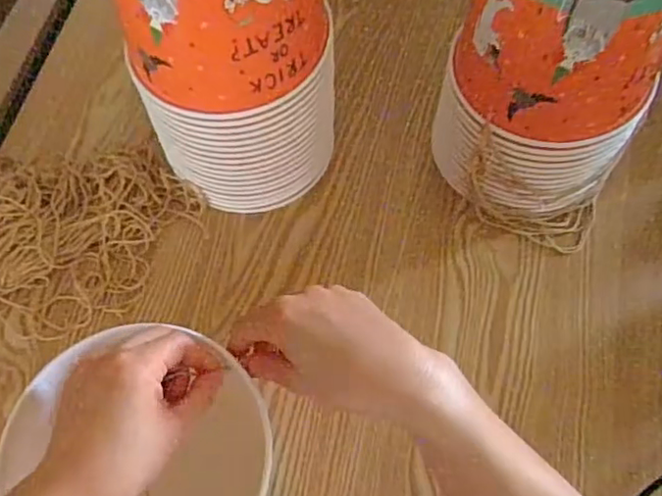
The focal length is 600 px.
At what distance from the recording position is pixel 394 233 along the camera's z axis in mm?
561

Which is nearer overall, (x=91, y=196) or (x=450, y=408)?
(x=450, y=408)

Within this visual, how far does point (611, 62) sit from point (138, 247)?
403mm

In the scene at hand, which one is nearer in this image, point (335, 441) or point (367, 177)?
point (335, 441)

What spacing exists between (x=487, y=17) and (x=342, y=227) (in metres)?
0.214

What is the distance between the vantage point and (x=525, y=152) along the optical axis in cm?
48.3

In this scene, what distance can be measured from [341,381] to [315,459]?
6.92 inches

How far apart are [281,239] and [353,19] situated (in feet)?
0.918

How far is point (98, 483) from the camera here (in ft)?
0.939

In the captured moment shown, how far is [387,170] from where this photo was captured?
59.4 centimetres

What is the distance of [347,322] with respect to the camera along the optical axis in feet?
1.058

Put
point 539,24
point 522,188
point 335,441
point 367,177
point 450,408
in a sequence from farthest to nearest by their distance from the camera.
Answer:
point 367,177 > point 522,188 > point 335,441 > point 539,24 > point 450,408

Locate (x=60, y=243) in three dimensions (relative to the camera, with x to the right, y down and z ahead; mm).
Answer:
(-245, -2, 533)

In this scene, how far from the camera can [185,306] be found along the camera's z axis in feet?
1.725

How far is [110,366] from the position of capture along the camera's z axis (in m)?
0.303

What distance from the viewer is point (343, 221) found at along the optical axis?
1.866 feet

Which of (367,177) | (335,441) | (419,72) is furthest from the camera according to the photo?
(419,72)

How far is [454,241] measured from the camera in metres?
0.553

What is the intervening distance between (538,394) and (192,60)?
369 millimetres

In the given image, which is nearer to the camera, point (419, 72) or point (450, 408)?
point (450, 408)

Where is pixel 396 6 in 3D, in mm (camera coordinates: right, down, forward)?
(71, -265, 698)

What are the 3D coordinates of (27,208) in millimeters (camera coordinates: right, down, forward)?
(-277, -34, 540)

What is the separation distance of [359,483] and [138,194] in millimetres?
328
